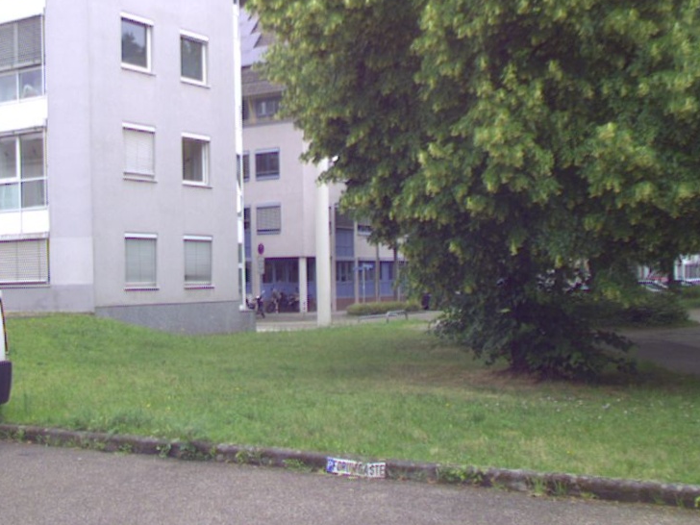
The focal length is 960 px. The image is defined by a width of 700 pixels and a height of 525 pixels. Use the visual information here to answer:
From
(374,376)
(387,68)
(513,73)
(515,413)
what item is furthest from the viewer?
(374,376)

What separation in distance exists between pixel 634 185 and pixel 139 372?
8.31m

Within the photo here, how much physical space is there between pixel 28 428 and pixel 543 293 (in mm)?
7020

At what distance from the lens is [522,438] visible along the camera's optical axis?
28.6ft

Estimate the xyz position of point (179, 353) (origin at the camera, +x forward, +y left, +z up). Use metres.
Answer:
(19.88, 3.59, -1.86)

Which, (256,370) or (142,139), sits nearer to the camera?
(256,370)

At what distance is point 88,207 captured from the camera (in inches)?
993

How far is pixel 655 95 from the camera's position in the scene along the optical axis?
12.0 m

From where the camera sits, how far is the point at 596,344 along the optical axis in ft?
45.9

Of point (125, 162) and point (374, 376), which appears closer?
point (374, 376)

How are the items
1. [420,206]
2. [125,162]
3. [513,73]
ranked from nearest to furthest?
[513,73], [420,206], [125,162]

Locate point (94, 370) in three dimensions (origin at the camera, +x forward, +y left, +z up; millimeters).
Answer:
(15649, 4288, -1764)

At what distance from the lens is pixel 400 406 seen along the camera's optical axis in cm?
1119

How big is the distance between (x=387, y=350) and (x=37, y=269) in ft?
34.5

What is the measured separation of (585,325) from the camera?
14344 mm

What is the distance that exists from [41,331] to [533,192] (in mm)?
12033

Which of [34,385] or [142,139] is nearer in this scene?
[34,385]

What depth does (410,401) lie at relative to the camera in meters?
11.6

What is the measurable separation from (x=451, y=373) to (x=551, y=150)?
507 cm

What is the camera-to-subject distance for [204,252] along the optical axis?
29.7 meters

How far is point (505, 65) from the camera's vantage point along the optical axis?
1183 centimetres

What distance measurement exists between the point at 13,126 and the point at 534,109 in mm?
18907

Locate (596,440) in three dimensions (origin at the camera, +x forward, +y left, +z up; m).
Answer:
(8.52, -2.01, -1.46)
